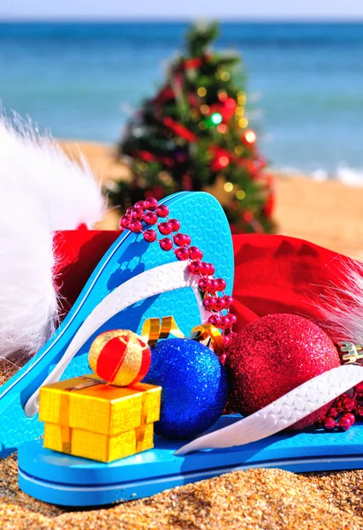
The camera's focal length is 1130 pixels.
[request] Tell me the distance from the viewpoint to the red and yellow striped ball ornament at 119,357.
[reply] 631 mm
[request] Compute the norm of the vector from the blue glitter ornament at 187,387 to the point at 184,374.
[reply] 8 mm
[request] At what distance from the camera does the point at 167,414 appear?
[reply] 672 mm
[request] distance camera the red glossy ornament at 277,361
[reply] 690 mm
